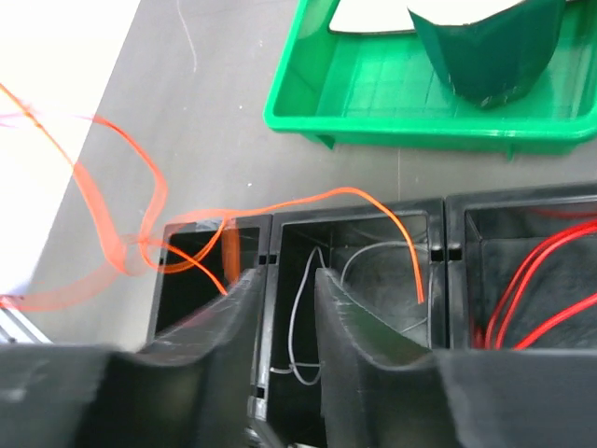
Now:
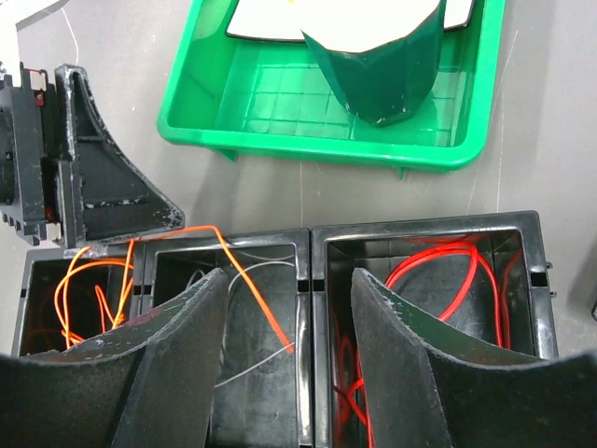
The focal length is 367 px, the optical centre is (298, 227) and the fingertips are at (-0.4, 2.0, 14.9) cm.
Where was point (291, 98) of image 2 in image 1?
[390, 88]
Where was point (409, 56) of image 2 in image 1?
[526, 24]
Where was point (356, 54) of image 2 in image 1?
[466, 26]
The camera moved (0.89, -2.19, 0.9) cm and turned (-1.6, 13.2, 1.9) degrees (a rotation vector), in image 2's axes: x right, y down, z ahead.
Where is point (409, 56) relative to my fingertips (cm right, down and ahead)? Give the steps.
Match in image 1: (526, 24)
Lens distortion: small
With the camera's turn undone = (526, 24) rotated by (1.6, -13.2, -1.9) degrees = (418, 27)
Parallax in y = 27 - 56 = -29 px
Pixels from centre = 27 - 227 = -200 px
Depth = (focal length * move down - pixels from centre * move ahead) / parallax = (367 * (-2.19) - (-200) * 0.9) / (-29) = (-803.73 - (-180)) / (-29) = -623.73 / (-29) = 21.5 cm
Right of the camera = (x - centre x) * depth / focal length = (409 - 298) * 21.5 / 367 = 6.5 cm
Down from the camera = (y - centre y) * depth / focal length = (56 - 227) * 21.5 / 367 = -10.0 cm
Offset = (right, down, depth) - fingertips = (6.5, -10.0, 21.5) - (-0.4, 2.0, 14.9) = (6.9, -12.0, 6.6) cm
Between the fingers? no
